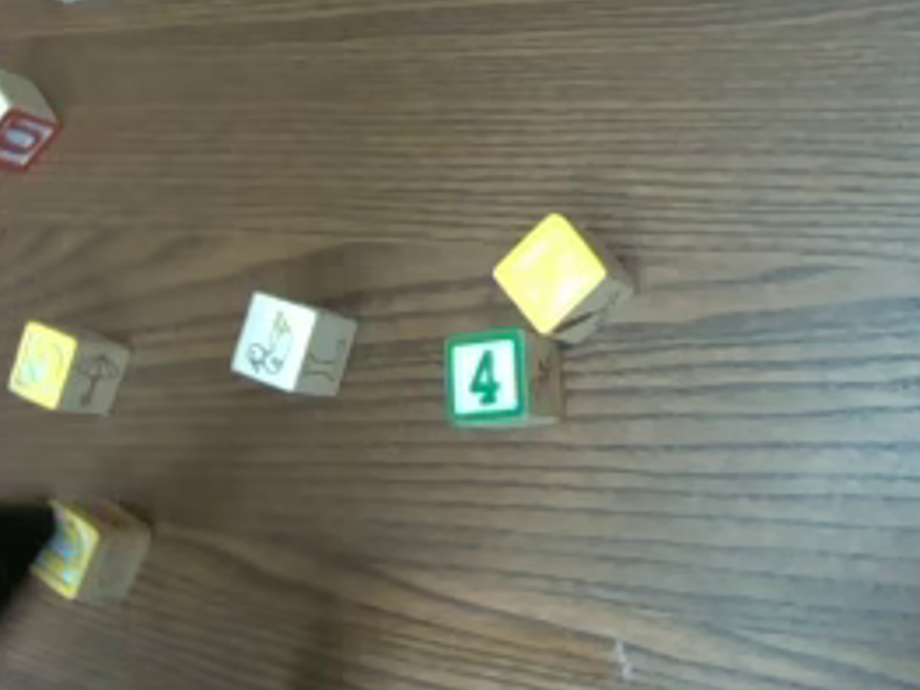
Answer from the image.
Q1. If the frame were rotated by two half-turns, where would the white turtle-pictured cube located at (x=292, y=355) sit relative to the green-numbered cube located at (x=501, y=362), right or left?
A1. left

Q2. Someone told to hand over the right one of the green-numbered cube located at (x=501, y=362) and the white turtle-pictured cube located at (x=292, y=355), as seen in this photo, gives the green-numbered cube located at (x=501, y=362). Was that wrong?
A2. no

